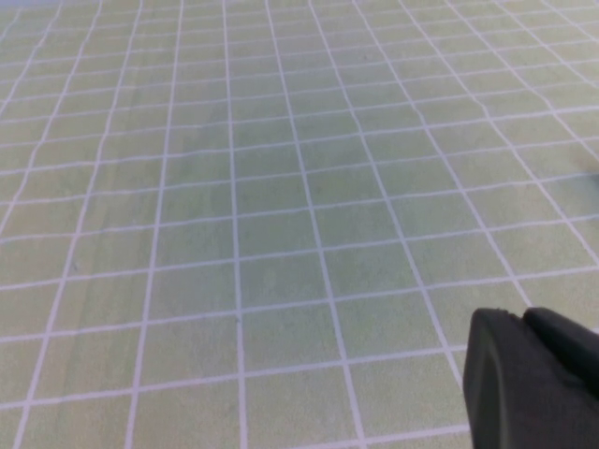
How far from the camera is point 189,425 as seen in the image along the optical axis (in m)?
0.264

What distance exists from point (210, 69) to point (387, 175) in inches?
10.03

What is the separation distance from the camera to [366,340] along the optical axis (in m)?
0.295

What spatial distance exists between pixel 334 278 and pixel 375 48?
337 mm

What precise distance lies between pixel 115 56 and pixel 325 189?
1.124 feet

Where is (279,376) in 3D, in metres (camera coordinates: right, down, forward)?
(-0.008, 0.072, 0.281)

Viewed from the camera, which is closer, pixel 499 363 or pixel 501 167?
pixel 499 363

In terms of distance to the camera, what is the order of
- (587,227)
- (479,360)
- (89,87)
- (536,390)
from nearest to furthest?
(536,390) → (479,360) → (587,227) → (89,87)

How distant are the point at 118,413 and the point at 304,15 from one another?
1.752 ft

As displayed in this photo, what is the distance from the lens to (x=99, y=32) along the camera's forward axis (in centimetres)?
67.3

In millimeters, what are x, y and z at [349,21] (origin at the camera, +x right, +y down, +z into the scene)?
(60, -238, 643)

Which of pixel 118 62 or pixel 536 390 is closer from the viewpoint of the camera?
pixel 536 390

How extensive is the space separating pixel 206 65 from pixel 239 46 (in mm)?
56

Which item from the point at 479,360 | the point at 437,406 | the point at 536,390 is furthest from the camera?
the point at 437,406

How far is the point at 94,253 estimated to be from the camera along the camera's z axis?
0.364 meters

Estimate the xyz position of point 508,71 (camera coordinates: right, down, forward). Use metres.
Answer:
(0.194, -0.147, 0.519)

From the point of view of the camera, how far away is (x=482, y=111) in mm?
466

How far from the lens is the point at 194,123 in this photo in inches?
19.17

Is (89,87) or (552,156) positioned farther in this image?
(89,87)

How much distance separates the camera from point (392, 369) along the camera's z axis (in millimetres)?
280

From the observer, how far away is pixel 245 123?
18.98 inches

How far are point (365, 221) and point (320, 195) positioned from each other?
0.041 metres

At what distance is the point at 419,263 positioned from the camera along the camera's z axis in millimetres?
335
